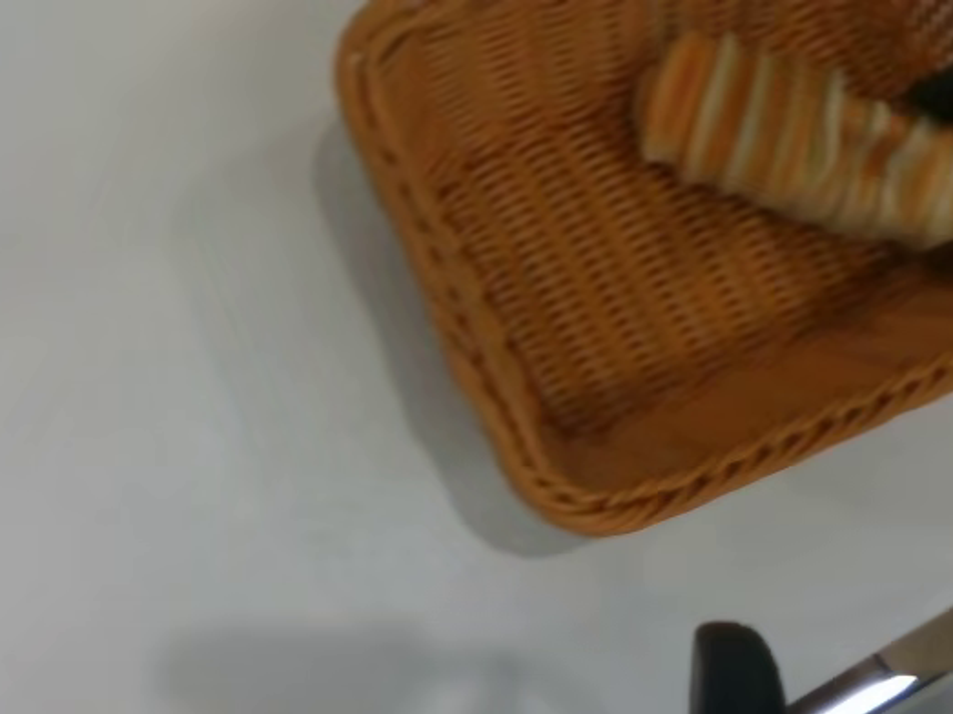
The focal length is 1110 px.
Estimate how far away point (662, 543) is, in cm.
46.0
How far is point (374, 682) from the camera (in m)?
0.428
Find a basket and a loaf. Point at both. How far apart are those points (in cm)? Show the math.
Basket: pixel (660, 341), depth: about 46.1 cm
Loaf: pixel (757, 126), depth: about 44.0 cm
Offset across the image: about 9.0 cm
Depth offset = 46.1 - 44.0 = 2.1 cm
Distance = sqrt(offset across the image^2 + depth offset^2) = sqrt(9.0^2 + 2.1^2) = 9.2 cm
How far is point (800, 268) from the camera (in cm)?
47.9
